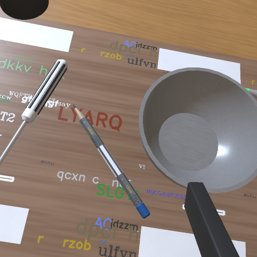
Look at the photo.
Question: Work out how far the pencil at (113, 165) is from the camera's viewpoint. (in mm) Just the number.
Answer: 230

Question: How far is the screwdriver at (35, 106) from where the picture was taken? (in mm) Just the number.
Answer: 235

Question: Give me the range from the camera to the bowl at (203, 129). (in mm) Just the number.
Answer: 257

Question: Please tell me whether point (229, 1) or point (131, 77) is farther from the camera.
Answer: point (229, 1)

